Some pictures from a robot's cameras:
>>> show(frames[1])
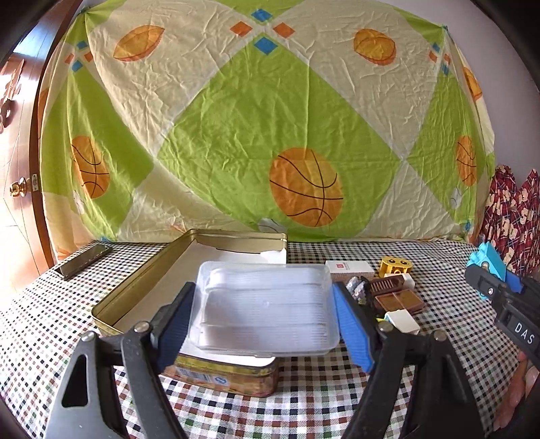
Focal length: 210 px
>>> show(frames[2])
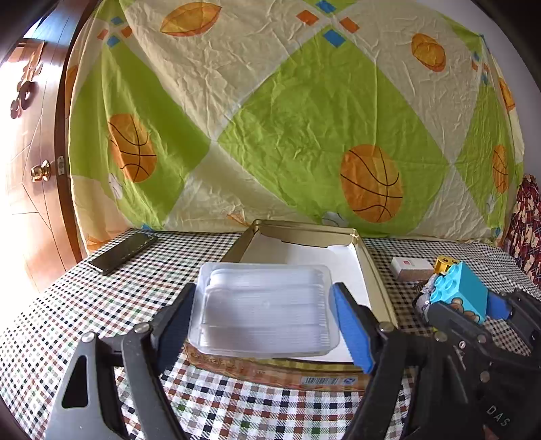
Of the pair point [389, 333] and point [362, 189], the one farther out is point [362, 189].
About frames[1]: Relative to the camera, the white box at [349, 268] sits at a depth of 31.0 centimetres.
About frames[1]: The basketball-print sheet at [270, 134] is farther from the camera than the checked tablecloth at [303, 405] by 23.5 centimetres.
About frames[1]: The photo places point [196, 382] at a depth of 14.0 centimetres.
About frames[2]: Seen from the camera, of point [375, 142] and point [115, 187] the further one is point [115, 187].
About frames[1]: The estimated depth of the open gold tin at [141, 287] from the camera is 24.7 centimetres.
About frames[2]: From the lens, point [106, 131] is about 33.4 centimetres away.
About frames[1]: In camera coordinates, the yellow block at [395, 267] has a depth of 30.1 centimetres.
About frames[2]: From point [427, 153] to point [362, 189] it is 19.5 centimetres.
